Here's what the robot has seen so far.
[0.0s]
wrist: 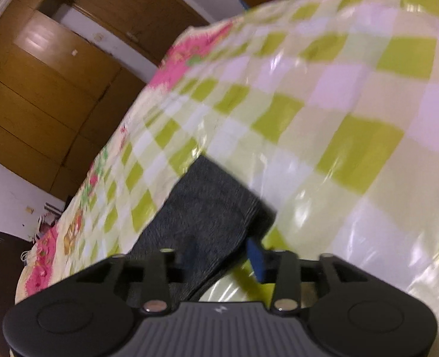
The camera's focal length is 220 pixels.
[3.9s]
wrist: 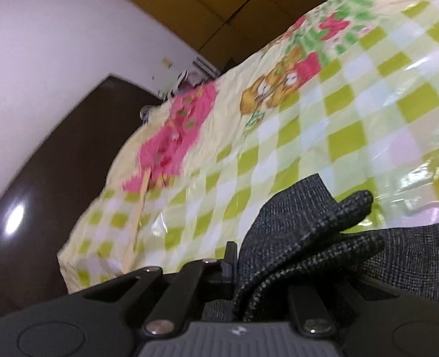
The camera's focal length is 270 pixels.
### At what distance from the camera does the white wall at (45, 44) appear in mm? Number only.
1349

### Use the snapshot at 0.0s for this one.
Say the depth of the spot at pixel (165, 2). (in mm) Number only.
2147

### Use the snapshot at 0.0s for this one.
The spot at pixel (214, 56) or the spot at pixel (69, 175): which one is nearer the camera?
spot at pixel (214, 56)

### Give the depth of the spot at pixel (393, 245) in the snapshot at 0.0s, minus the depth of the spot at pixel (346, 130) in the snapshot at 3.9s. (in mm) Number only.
-239

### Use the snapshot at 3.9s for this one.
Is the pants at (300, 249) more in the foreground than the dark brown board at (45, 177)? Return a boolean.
true

